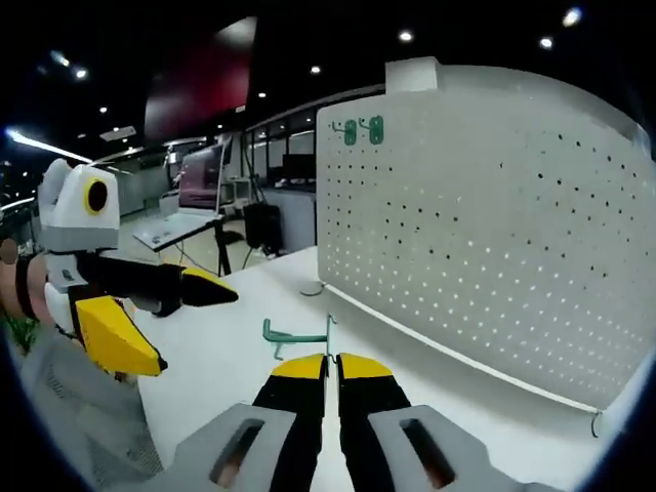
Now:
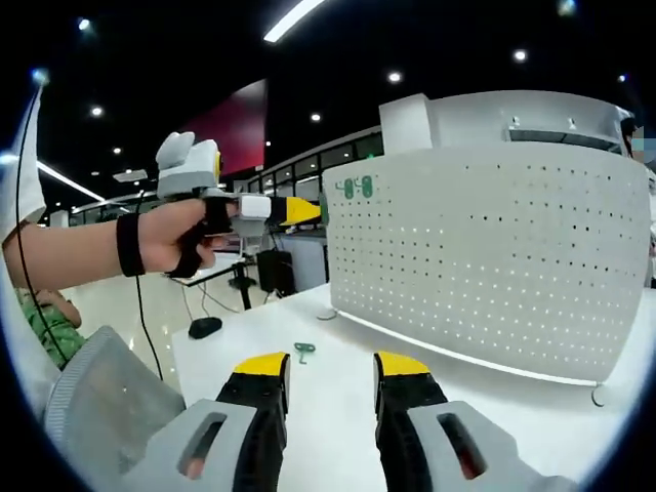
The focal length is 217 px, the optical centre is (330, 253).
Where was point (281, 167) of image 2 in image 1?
[275, 120]
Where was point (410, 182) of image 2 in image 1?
[437, 132]
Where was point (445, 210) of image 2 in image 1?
[483, 176]
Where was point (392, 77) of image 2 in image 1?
[402, 36]
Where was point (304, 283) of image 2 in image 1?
[293, 241]
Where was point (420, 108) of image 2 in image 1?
[430, 71]
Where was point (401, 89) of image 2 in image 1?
[411, 50]
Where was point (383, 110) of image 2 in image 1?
[390, 68]
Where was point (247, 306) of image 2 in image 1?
[227, 271]
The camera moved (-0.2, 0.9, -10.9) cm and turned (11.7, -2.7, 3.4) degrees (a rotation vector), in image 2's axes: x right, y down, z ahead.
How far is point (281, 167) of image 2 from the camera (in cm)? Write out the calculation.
Same point in image 1: (275, 120)
Lens distortion: too large to triangulate
Depth ~ 545.0 cm
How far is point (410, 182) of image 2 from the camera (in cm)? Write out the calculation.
Same point in image 1: (437, 132)
Lens distortion: too large to triangulate
Depth ~ 34.8 cm
